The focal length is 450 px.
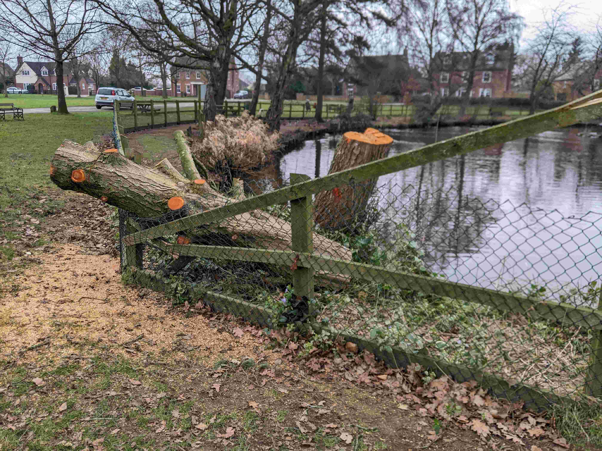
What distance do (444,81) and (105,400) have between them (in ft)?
170

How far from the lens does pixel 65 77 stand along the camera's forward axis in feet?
70.7

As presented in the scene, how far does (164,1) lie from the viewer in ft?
62.1

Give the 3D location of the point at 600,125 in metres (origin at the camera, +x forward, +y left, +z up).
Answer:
(29.48, -19.57, 6.53)

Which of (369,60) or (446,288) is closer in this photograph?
(446,288)

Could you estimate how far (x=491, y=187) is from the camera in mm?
14602

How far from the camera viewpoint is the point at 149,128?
22.6m

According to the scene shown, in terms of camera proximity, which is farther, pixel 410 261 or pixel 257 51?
pixel 257 51

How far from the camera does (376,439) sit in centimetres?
270

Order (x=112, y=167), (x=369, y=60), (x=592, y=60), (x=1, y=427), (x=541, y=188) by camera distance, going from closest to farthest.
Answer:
(x=1, y=427) < (x=112, y=167) < (x=541, y=188) < (x=592, y=60) < (x=369, y=60)

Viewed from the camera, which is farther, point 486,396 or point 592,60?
point 592,60

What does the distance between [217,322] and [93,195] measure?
185 centimetres

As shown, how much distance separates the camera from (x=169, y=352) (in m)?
3.59

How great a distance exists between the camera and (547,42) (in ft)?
106

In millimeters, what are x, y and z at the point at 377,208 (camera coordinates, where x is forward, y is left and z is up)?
(7941, -1351, 293)

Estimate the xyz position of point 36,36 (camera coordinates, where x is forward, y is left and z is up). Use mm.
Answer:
(10367, 6065, 4341)

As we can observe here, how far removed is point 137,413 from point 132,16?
16.8 meters

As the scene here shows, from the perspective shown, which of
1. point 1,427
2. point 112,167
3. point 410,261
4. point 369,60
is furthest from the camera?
point 369,60

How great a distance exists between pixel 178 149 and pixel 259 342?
5805 millimetres

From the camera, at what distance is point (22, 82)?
1507 cm

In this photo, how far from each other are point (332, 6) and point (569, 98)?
73.9 ft

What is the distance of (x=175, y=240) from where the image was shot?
4848mm

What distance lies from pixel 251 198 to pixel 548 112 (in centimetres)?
210
